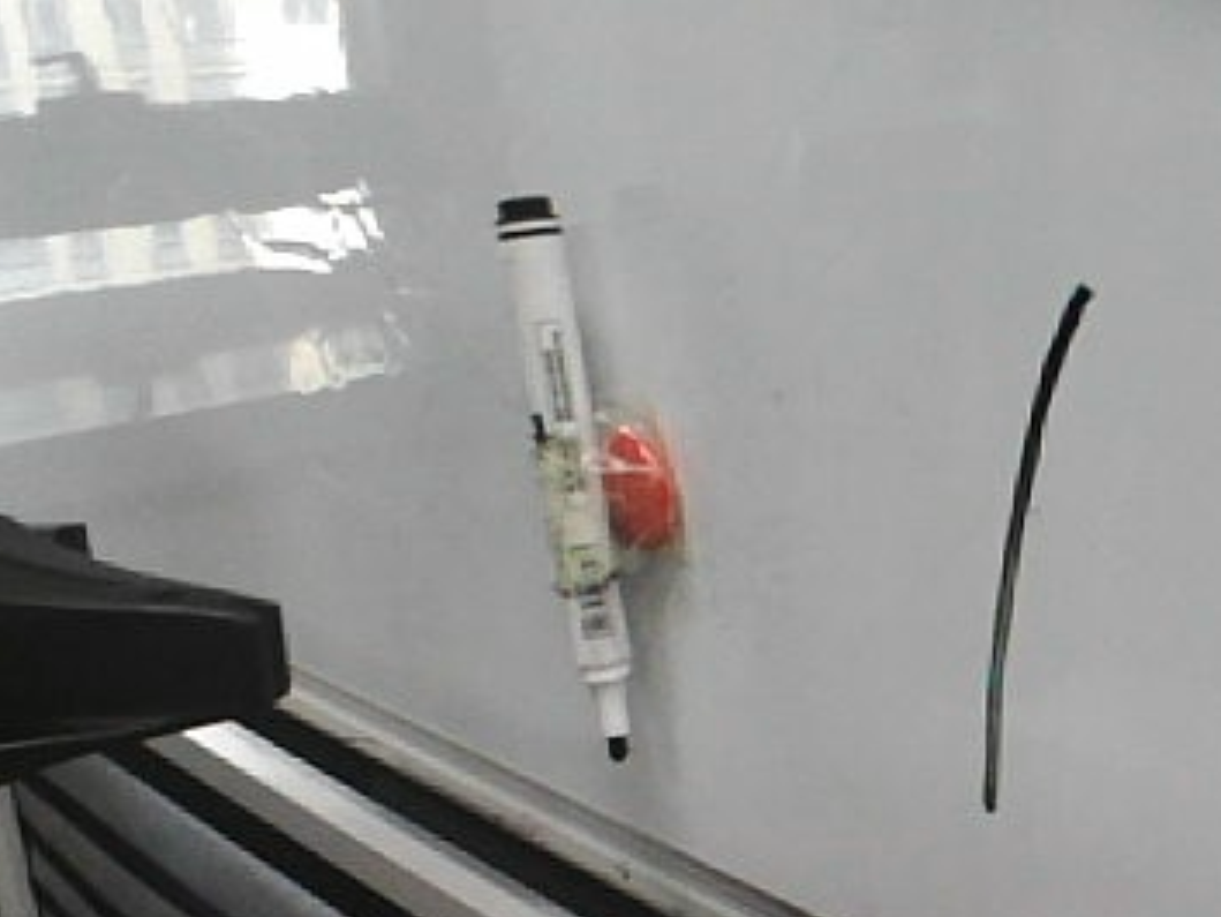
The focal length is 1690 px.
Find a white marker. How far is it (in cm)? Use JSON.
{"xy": [530, 233], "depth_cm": 39.3}
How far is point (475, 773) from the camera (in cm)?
52.1
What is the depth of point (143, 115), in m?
0.581
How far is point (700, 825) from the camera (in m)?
0.439
